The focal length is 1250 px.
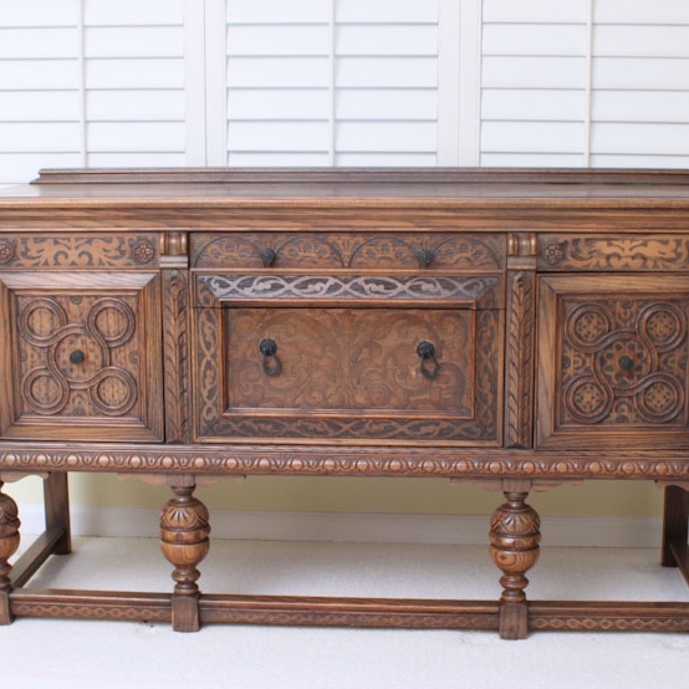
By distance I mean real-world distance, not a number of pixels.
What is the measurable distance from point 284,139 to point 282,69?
162 millimetres

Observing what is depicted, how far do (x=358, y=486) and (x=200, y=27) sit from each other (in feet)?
3.80

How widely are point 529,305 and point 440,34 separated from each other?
2.65ft

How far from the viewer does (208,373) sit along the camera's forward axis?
8.12 feet

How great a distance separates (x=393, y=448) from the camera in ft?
8.11

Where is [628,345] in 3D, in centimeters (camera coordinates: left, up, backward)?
(-55, 0, -242)

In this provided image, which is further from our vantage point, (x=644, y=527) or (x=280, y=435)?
(x=644, y=527)

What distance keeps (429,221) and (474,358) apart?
279 millimetres

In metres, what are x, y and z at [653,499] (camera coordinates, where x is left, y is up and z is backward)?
(-0.76, -0.38, -3.07)

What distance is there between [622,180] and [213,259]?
98 centimetres

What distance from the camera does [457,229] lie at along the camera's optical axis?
2.40 m

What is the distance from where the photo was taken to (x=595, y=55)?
2.88 metres

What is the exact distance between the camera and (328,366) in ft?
8.09

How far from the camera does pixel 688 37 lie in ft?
9.44

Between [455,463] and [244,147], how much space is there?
0.97 m

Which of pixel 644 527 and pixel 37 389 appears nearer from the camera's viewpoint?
pixel 37 389

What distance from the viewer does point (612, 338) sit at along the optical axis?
2419 mm

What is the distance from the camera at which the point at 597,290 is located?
7.89 ft

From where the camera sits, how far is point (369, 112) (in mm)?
2920

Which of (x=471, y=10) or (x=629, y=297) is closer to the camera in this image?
(x=629, y=297)

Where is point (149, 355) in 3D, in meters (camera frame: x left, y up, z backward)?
(0.38, -0.02, -2.48)
